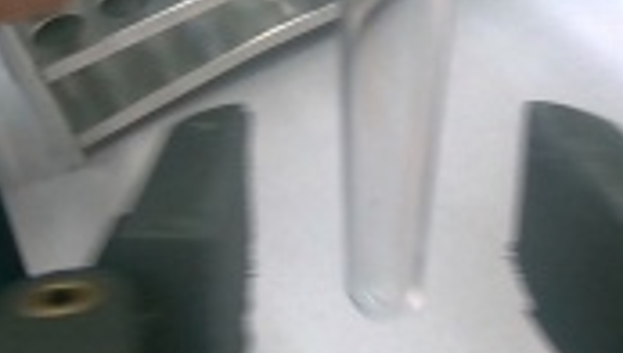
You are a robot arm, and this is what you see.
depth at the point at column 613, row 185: 3.3 in.
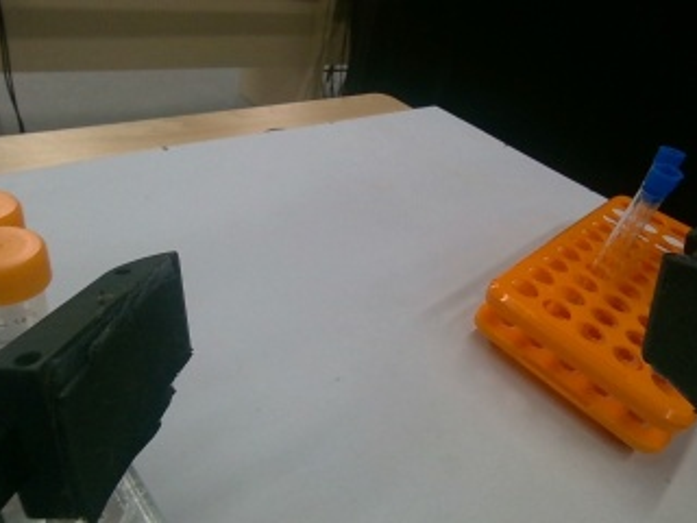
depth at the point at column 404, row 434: 9.8 in.
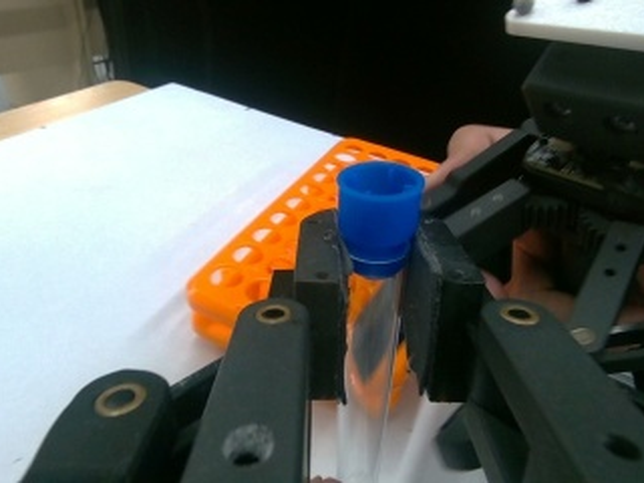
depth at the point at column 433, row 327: 3.2 in.
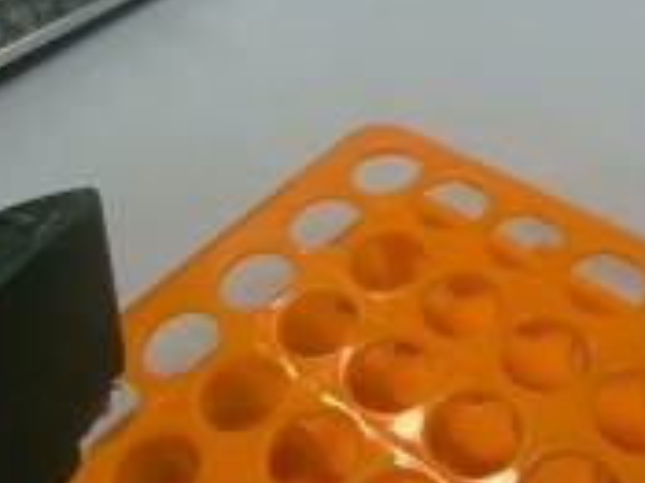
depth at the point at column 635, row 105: 10.8 in.
